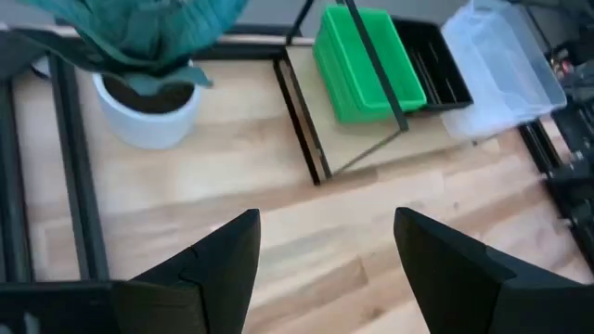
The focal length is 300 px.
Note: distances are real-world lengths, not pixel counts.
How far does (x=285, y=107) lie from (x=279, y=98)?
0.015 meters

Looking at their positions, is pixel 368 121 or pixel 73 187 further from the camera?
pixel 368 121

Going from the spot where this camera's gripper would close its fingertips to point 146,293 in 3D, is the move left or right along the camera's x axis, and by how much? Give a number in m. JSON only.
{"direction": "left", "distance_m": 0.032}

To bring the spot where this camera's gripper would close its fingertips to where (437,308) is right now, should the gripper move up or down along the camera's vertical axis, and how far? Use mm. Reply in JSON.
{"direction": "down", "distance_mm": 18}

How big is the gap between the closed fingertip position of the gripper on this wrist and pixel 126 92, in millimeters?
266

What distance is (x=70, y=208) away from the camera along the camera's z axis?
0.292 meters

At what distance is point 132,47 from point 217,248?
22.3cm

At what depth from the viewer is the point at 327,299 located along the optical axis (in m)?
0.382

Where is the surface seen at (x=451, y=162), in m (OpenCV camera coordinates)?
(0.291, -0.013, 0.575)

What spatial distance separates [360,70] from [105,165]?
32.3 centimetres

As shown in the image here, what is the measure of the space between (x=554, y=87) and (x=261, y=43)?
480 mm

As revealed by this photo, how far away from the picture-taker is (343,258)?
410 millimetres

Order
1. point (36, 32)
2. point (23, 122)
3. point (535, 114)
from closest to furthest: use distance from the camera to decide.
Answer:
point (36, 32) → point (23, 122) → point (535, 114)

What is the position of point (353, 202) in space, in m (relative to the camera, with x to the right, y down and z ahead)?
(0.079, 0.049, 0.448)

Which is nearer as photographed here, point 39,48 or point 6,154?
point 6,154

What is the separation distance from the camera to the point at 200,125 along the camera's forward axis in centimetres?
38.6

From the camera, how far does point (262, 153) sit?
0.411m

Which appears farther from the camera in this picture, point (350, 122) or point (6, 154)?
point (350, 122)

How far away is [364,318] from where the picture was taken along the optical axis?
39.4cm

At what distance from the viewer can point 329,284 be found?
38.9 centimetres

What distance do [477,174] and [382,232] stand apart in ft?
0.937

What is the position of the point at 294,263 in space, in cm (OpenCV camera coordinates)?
(-0.7, 11.9, 38.0)

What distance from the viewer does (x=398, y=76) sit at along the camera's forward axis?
1.392 ft

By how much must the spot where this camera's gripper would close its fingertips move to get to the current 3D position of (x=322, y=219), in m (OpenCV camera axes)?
(0.021, 0.050, 0.307)

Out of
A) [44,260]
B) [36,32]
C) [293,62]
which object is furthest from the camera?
[293,62]

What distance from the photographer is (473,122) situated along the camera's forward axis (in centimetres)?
48.3

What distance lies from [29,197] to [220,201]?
183 mm
